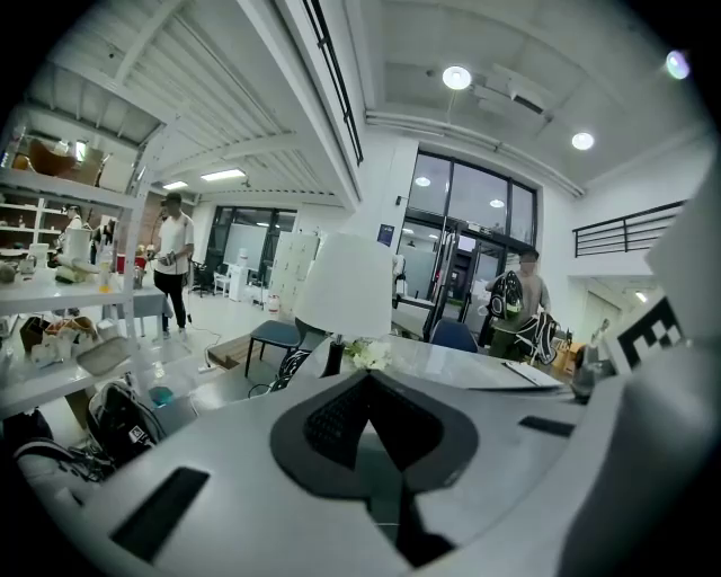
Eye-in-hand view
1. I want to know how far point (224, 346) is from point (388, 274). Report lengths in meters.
Approx. 2.338m
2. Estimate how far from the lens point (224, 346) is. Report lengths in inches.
Approx. 66.6in
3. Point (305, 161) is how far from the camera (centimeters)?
Approx. 235.4cm
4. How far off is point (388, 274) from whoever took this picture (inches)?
Approx. 13.0in
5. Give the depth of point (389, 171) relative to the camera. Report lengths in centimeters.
Approx. 344.1cm
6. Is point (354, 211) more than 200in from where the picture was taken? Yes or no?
No
